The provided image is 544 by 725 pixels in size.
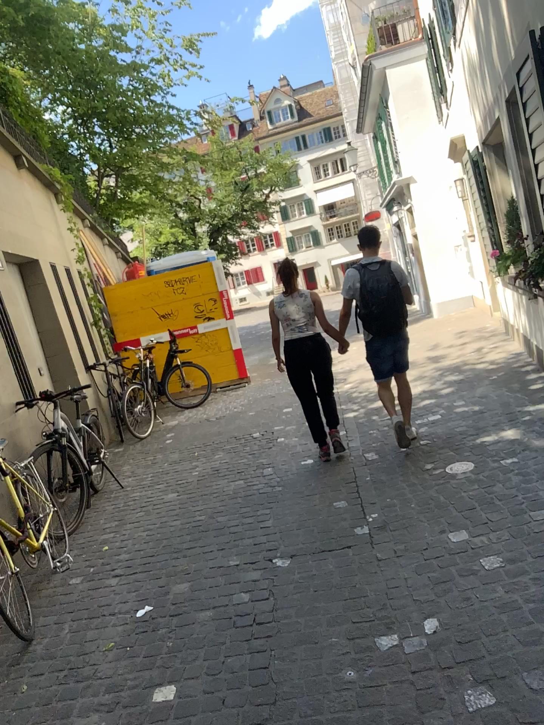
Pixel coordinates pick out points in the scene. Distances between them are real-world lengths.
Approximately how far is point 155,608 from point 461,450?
95.2 inches

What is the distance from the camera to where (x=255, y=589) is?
3.08 metres

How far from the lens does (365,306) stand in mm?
4555

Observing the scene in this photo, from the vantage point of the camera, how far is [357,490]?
4203 millimetres

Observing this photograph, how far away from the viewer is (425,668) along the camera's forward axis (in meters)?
2.23

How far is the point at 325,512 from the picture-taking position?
12.9 ft

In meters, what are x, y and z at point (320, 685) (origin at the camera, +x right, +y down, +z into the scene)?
(0.17, 1.20, 2.25)

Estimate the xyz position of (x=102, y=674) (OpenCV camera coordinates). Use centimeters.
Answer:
(-73, 134, 260)

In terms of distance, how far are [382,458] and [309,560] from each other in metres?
1.57

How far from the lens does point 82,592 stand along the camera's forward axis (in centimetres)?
348

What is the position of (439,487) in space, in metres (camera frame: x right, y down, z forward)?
(1.05, 0.80, 3.86)

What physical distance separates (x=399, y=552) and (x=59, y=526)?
8.65ft

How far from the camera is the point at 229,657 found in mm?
2531

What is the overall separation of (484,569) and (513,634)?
19.7 inches

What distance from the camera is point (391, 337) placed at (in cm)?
469

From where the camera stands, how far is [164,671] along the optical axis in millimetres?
2521
